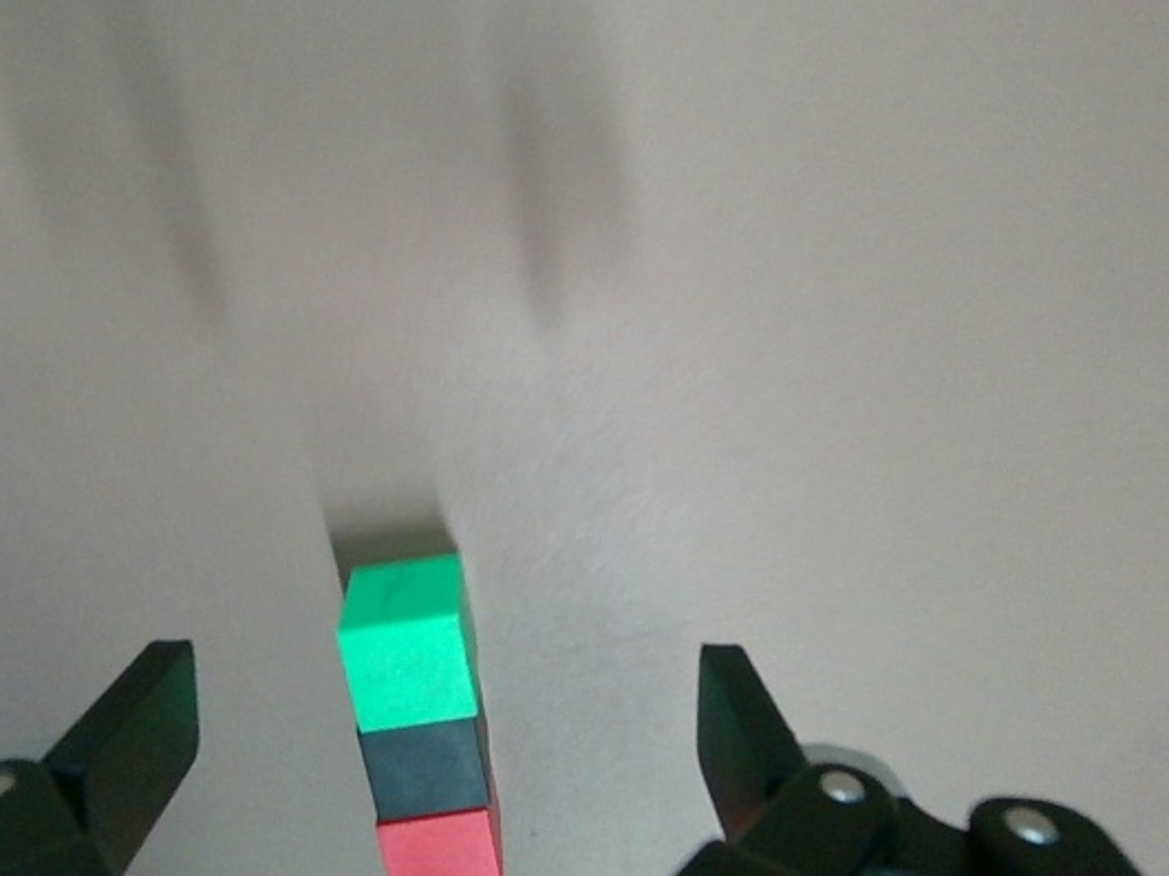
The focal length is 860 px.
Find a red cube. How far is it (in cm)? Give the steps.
Location: (440, 852)
Endpoints: (385, 861), (499, 850)
Size in the image = √((499 - 385)² + (861 - 850)²) = 115 px
Actual size ≈ 3.2 cm
Distance = focal length × actual size / size in the image = 860 × 3.2 / 115 = 23.9 cm
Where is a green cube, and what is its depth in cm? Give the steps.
Location: (404, 625)
Endpoints: (395, 564), (418, 723)
Size in the image = √((418 - 395)² + (723 - 564)²) = 161 px
Actual size ≈ 4.5 cm
Distance = focal length × actual size / size in the image = 860 × 4.5 / 161 = 24.0 cm
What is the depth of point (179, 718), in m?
0.14
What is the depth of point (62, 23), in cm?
22.2
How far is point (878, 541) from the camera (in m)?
0.27
